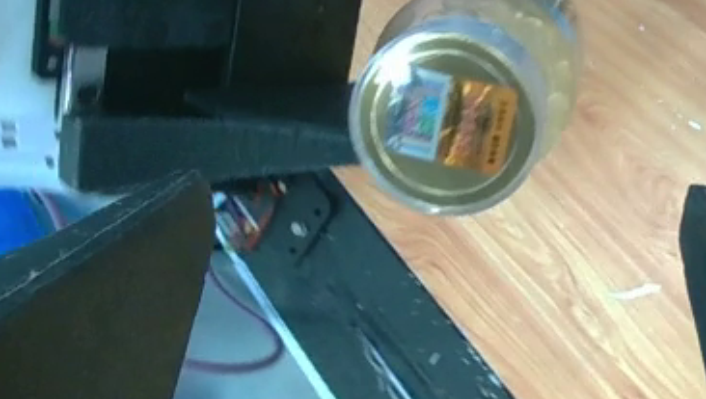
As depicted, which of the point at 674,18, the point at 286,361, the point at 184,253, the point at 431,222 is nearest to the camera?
the point at 184,253

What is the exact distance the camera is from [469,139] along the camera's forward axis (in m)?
0.166

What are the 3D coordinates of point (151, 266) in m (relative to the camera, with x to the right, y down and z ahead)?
(-0.029, 0.010, 0.131)

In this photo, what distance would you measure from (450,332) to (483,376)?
0.125ft

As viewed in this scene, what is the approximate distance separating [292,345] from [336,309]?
57 millimetres

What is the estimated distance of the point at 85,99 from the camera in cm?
23.2

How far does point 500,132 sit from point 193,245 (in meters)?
0.062

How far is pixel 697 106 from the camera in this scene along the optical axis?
46.2 cm

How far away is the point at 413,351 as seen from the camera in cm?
60.4

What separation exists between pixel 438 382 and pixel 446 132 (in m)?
0.448

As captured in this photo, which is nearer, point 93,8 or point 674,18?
point 93,8

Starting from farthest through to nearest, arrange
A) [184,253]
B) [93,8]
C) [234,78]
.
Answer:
[234,78] → [93,8] → [184,253]

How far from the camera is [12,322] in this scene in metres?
0.096

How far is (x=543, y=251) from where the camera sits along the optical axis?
0.534 m

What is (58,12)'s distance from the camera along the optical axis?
214mm

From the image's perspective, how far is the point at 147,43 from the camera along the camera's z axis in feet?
0.758

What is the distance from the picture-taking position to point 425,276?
0.600 meters

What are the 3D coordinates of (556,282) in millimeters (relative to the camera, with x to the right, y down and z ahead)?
(131, 53, 527)

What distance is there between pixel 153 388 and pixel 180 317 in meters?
0.013

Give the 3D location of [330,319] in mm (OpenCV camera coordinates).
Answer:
(-14, 90, 658)

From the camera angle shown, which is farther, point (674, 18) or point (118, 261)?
point (674, 18)

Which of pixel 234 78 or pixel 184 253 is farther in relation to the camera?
pixel 234 78

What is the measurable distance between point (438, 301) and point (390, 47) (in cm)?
43.9
